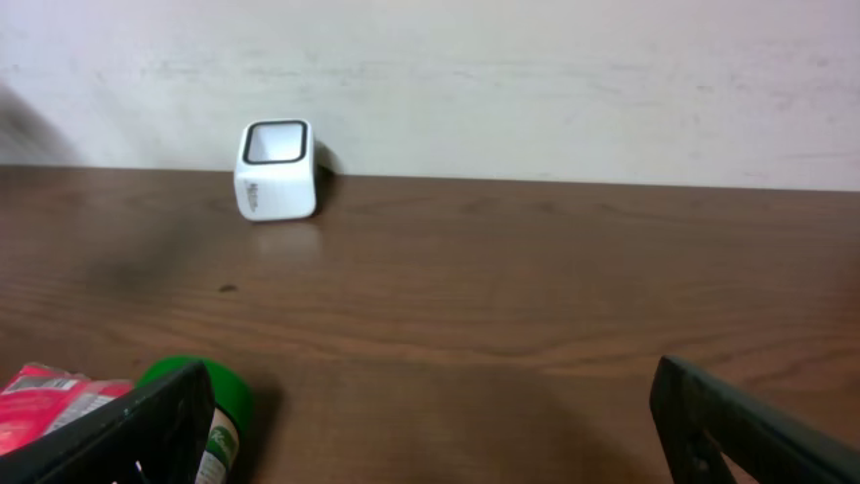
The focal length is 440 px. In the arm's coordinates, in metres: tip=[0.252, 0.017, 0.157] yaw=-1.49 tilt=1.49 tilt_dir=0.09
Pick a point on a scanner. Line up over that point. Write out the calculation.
Scanner: pixel (280, 170)
Where the gripper would land: below the image
Offset right in the image ≈ -0.169 m
Offset up in the image ≈ 0.391 m
Image right, in the arm's axes = (cos(yaw), sin(yaw)) = (cos(-1.49), sin(-1.49)) = (0.081, -0.997)
Image up, in the arm's axes = (-sin(yaw), cos(yaw)) = (0.997, 0.081)
Move = offset right × image right + offset up × image up = -0.169 × (0.081, -0.997) + 0.391 × (0.997, 0.081) = (0.376, 0.200) m
New position = tip + move = (0.252, 0.017) + (0.376, 0.200) = (0.628, 0.217) m
Length of the move = √(0.376² + 0.200²) = 0.426 m
Lined up already (within 0.02 m)? 0.426 ≥ 0.02, so no
